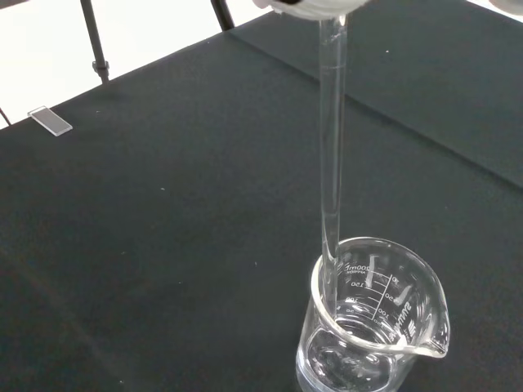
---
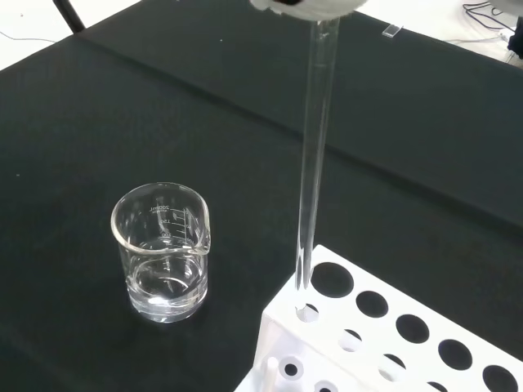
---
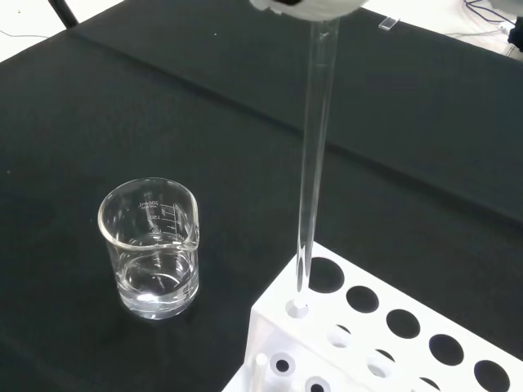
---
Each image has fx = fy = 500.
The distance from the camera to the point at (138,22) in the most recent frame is 73.2 cm.
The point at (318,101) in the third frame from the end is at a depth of 53.9 cm.
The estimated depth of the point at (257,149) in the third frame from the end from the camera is 47.6 cm.
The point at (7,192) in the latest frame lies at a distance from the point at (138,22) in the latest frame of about 35.8 cm.
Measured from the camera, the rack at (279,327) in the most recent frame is 31.0 cm away.
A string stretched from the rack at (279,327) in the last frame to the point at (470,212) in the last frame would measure 29.4 cm.
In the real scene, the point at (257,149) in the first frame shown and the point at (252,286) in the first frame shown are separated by 15.7 cm, point to point.
